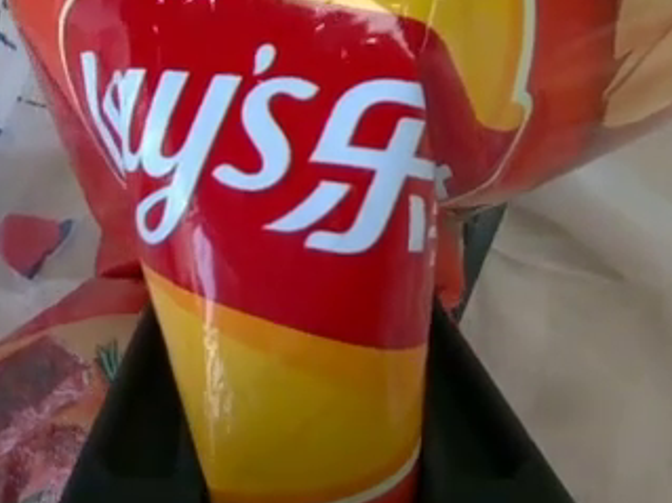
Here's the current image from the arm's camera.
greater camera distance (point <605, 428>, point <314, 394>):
point <605, 428>
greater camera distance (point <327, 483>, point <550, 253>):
point <550, 253>
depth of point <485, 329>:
0.24m
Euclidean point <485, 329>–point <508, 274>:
0.02m
